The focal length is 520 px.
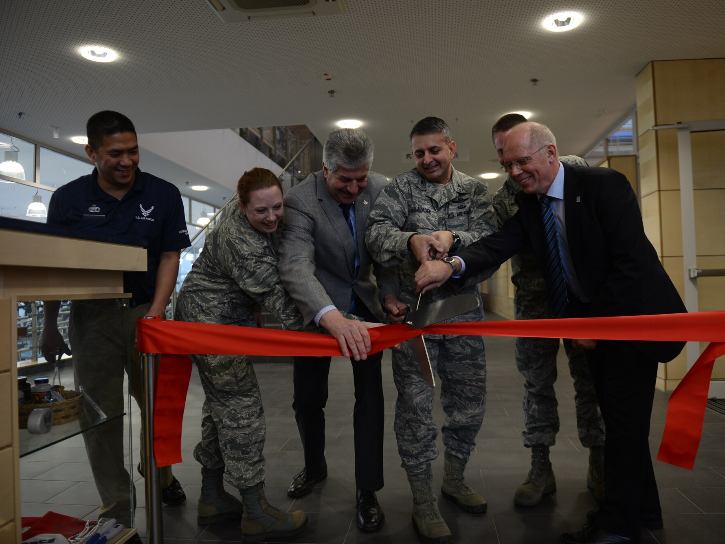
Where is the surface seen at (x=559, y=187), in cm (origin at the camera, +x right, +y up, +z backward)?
(80, 34, -209)

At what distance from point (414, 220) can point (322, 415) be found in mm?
1170

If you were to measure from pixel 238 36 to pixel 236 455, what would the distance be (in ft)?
12.2

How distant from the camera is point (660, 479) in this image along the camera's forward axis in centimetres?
264

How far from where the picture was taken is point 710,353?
5.48ft

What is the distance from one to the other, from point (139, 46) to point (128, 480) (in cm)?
403

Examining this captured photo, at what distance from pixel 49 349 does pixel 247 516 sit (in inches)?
40.9

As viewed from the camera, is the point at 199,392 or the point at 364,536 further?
the point at 199,392

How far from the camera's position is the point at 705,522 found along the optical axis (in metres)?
2.15

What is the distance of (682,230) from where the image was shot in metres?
4.65

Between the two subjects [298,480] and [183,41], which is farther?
[183,41]

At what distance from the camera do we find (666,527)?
2.13 metres

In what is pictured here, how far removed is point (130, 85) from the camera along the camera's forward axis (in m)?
5.68

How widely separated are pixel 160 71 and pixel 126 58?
37 centimetres

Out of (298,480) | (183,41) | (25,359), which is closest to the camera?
(25,359)

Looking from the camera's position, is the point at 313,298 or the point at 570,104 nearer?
the point at 313,298

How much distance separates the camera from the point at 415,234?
2.11m

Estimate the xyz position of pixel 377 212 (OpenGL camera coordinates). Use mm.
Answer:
(66, 259, -2263)

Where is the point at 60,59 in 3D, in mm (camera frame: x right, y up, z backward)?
(-2843, 2000, -4997)

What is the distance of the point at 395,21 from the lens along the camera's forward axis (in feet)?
13.8

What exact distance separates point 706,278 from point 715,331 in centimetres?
348

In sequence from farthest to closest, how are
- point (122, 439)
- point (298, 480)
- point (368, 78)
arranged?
point (368, 78) > point (298, 480) > point (122, 439)

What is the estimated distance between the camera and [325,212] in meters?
2.30
